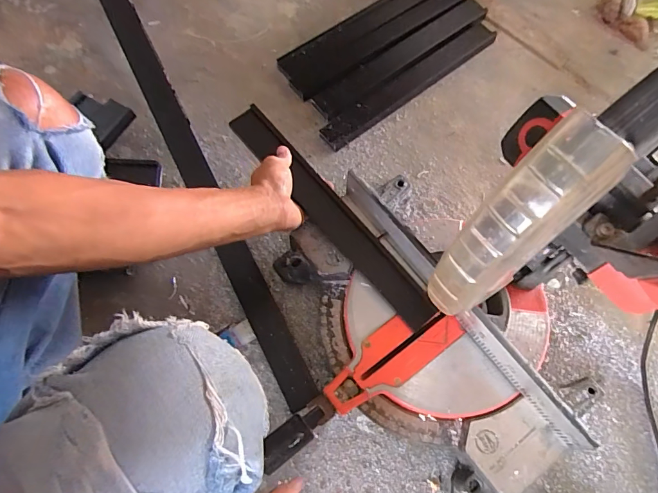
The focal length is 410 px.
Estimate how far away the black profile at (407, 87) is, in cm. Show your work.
Edges: (324, 142), (489, 30)
True size ≈ 36.0 cm
Apparent size = sqrt((489 - 324)^2 + (142 - 30)^2) = 199 px
Distance = focal length * true size / apparent size = 410 * 36.0 / 199 = 74.2 cm
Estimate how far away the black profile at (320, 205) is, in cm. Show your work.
Edges: (239, 117), (428, 320)
True size ≈ 37.7 cm
Apparent size = sqrt((428 - 239)^2 + (320 - 117)^2) = 277 px
Distance = focal length * true size / apparent size = 410 * 37.7 / 277 = 55.8 cm
